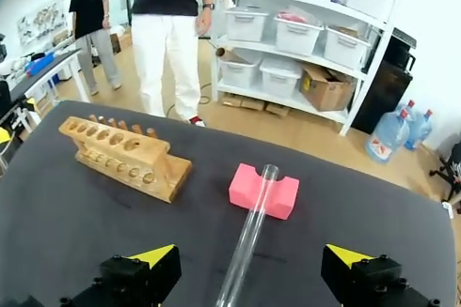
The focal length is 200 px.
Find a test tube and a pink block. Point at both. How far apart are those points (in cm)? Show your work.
Test tube: pixel (246, 241), depth ≈ 23.3 cm
Pink block: pixel (283, 196), depth ≈ 23.4 cm
Offset in the image plane ≈ 7.1 cm
Depth offset = 23.4 − 23.3 = 0.1 cm
Straight-line distance = √(offset in the image plane² + depth offset²) = √(7.1² + 0.1²) = 7.1 cm
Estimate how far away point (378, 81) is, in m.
1.19
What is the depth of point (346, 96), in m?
1.35
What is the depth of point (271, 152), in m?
0.32
